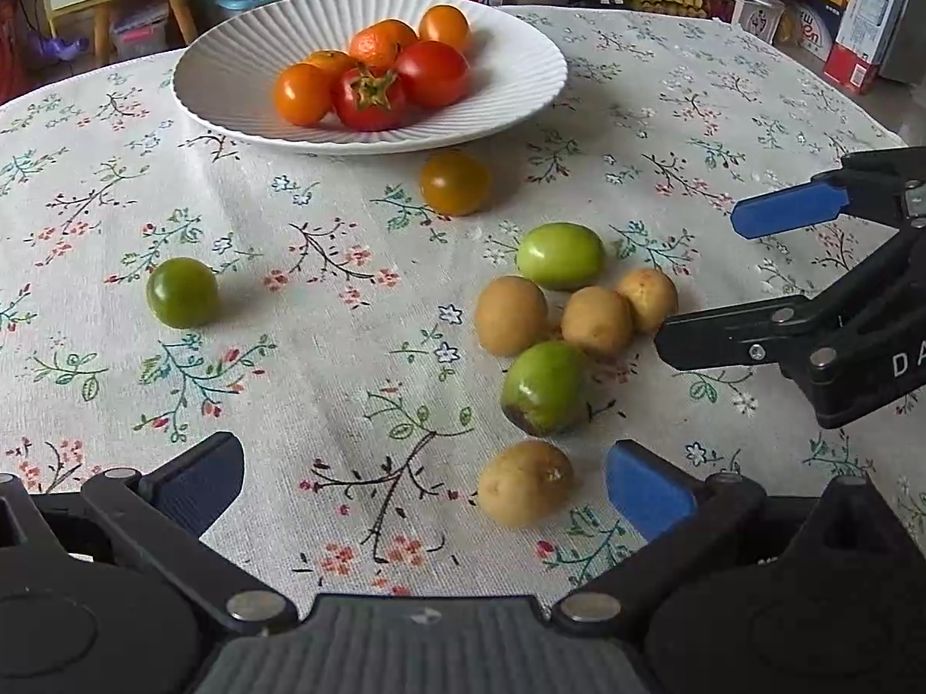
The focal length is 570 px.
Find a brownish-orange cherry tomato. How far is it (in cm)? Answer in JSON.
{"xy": [456, 183], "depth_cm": 22.5}
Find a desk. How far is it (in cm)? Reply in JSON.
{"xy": [60, 216], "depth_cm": 22.9}
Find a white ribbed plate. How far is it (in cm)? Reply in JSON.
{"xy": [522, 75], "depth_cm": 26.8}
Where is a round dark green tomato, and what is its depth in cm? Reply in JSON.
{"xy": [181, 291], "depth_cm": 18.0}
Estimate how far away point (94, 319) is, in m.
0.190
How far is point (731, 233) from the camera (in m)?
0.244
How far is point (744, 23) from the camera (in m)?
1.352
